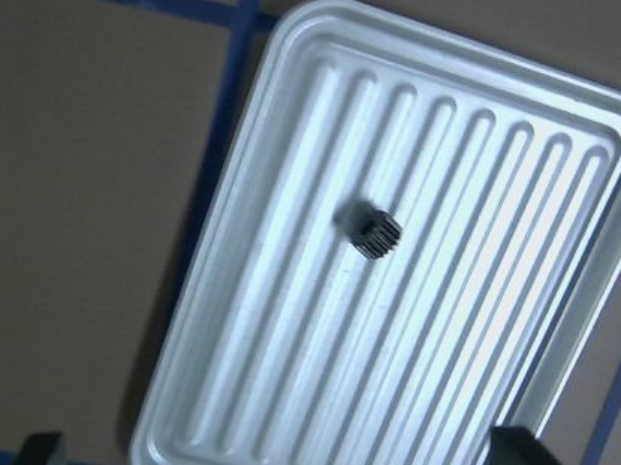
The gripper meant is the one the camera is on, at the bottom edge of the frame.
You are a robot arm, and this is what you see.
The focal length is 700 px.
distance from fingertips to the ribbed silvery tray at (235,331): 18 centimetres
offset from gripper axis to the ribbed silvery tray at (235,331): 1 centimetre to the left; 3 centimetres down
